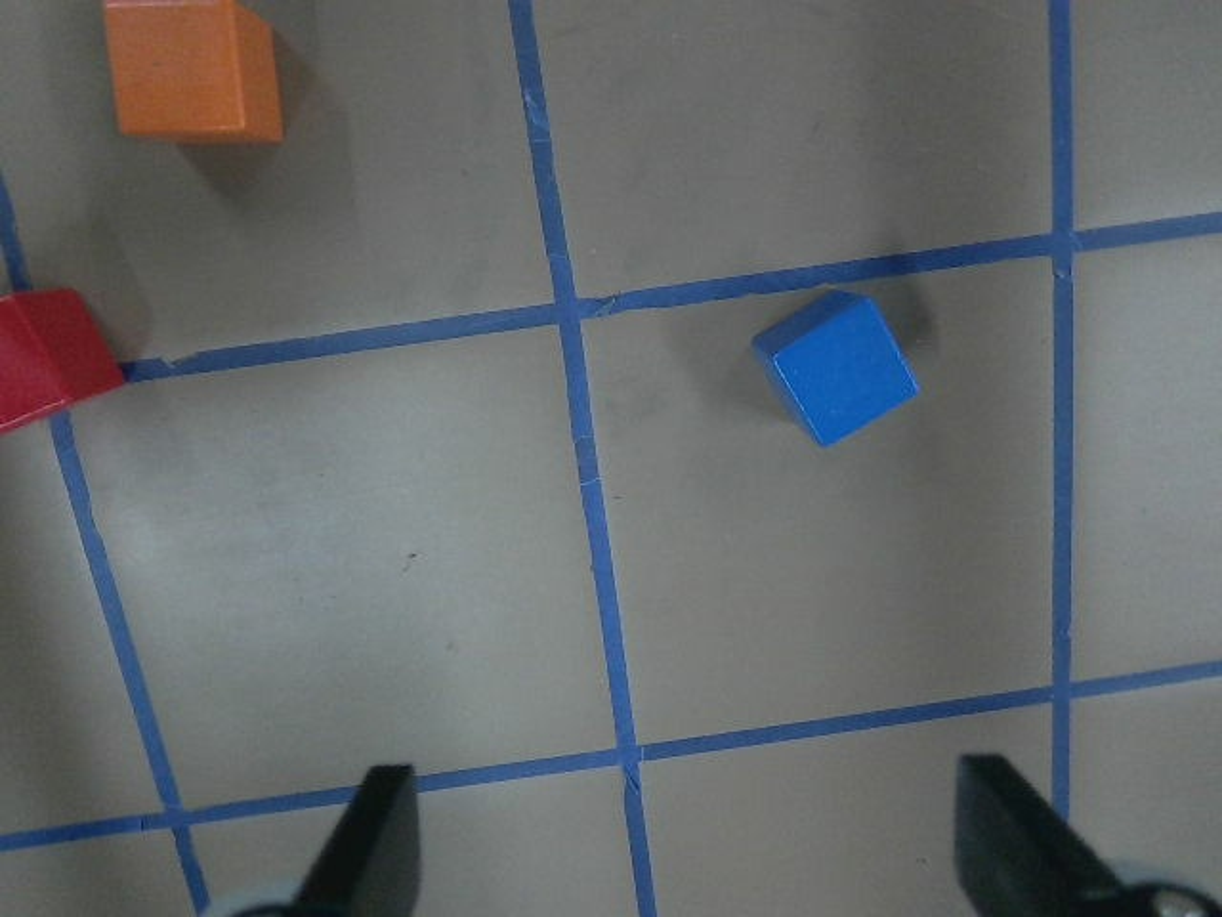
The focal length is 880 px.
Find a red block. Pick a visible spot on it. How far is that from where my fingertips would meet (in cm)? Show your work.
Where the fingertips would meet: at (682, 784), depth ≈ 16.0 cm
Red block: at (58, 363), depth ≈ 37.0 cm
Ahead = object depth - fingertip depth = 37.0 - 16.0 = 21.0 cm
Right of the fingertips ≈ -24.8 cm
Down from the fingertips ≈ -9.7 cm
Total distance = √(ahead² + right² + down²) = √(21.0² + (-24.8)² + (-9.7)²) = 33.9 cm
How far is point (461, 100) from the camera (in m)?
0.393
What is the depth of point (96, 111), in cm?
38.6
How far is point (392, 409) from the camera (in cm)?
42.6
